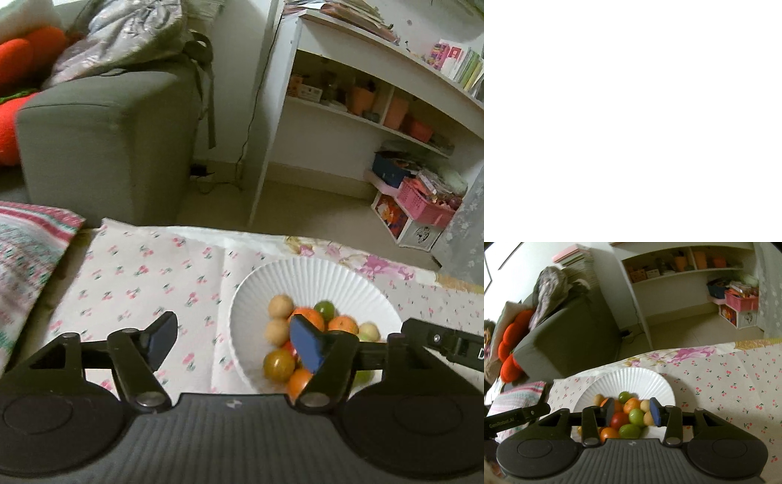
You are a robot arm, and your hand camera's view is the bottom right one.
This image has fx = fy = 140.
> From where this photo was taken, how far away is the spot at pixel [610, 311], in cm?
101.1 cm
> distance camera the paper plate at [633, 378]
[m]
0.295 m
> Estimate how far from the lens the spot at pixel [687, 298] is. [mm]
1019 mm
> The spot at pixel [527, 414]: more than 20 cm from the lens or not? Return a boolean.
false
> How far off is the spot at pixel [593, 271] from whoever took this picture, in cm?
82.5 cm
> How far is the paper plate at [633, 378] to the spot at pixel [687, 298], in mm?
1072 mm
